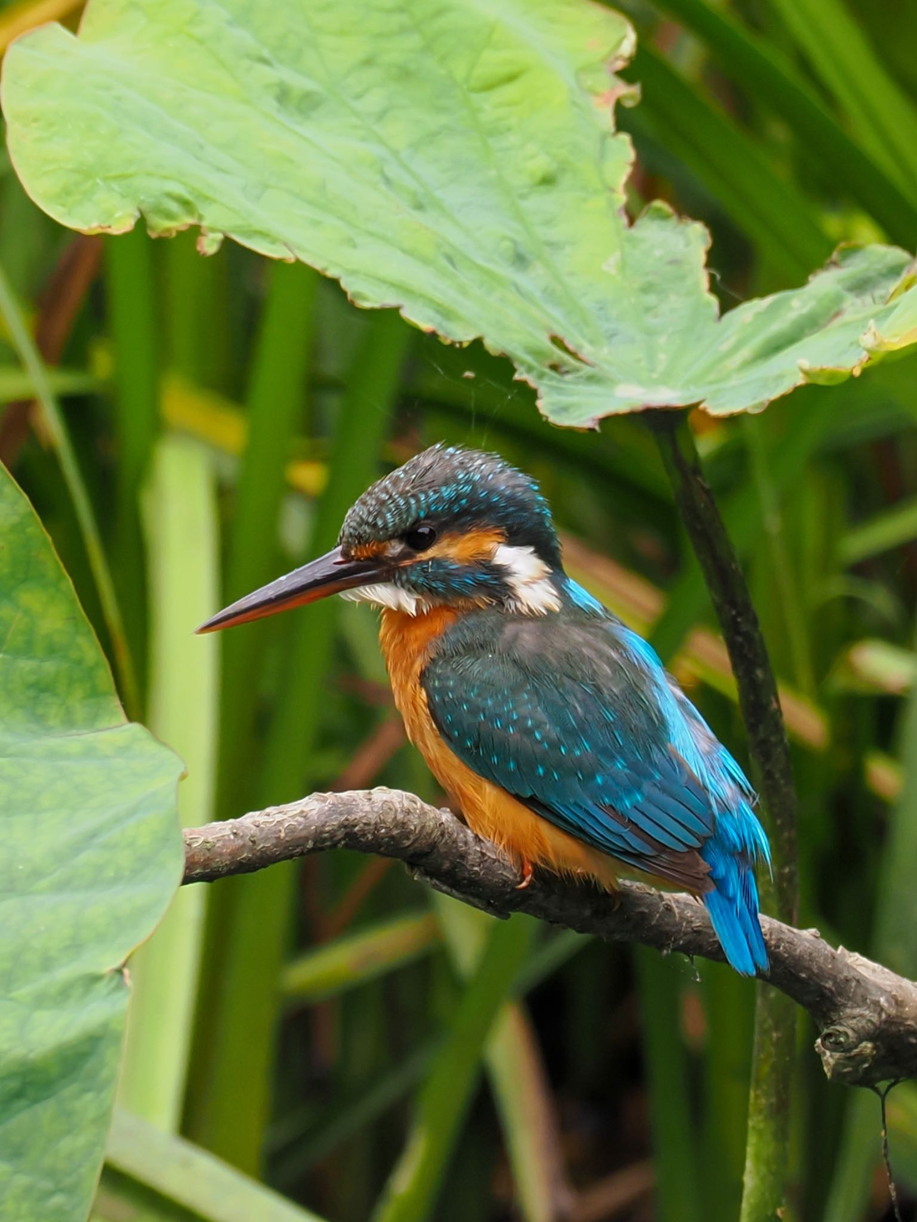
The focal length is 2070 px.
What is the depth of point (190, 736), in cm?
45.9
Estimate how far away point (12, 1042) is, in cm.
28.4
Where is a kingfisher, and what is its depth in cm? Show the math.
Location: (536, 690)
Endpoints: (360, 499), (766, 968)
Size in the image = √((766 - 360)² + (968 - 499)²) = 620 px
Actual size ≈ 12.5 cm
Depth = focal length · actual size / size in the image = 2070 · 12.5 / 620 = 41.7 cm
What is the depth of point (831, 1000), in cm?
37.1
